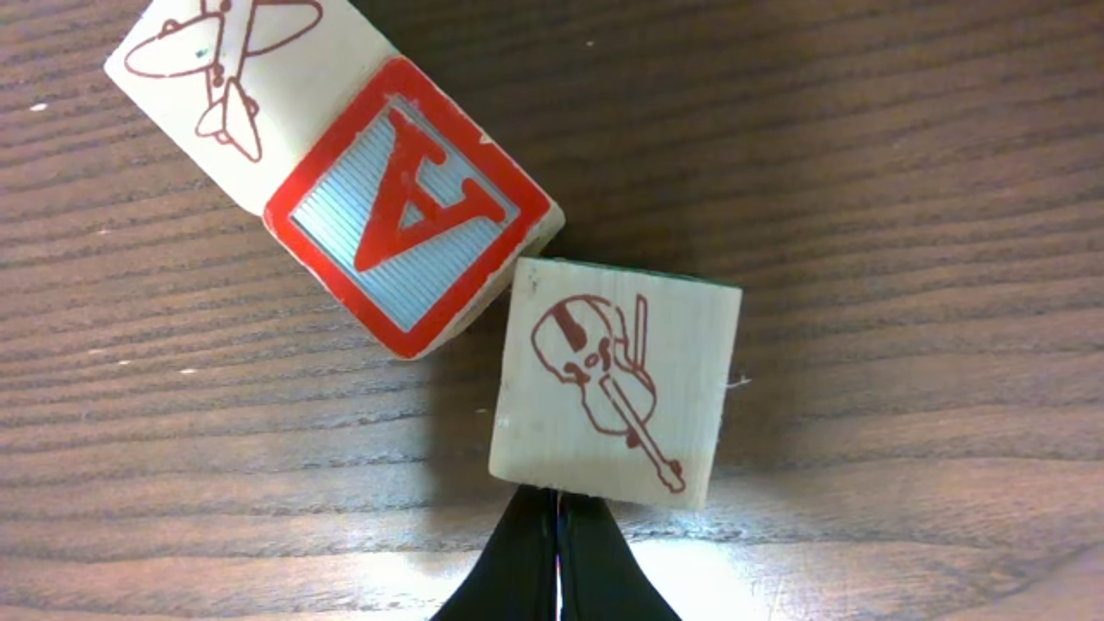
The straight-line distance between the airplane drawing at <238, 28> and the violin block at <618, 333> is 6 cm.
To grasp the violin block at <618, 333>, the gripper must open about 3 cm.
